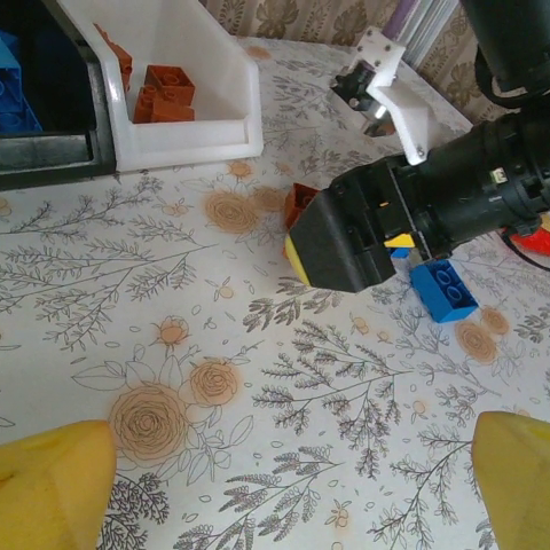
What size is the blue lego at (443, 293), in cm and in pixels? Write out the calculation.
Actual size ≈ 5.1 cm
Edges: (423, 264), (460, 318)
Size in pixels = sqrt((460 - 423)^2 + (318 - 264)^2) = 65 px
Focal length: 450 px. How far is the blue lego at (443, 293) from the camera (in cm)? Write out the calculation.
Depth = focal length * actual size / size in pixels = 450 * 5.1 / 65 = 35.3 cm
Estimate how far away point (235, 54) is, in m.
0.34
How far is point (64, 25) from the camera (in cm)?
27.4
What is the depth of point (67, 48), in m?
0.27
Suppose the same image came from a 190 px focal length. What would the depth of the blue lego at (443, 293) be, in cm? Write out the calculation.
Depth = focal length * actual size / size in pixels = 190 * 5.1 / 65 = 14.9 cm
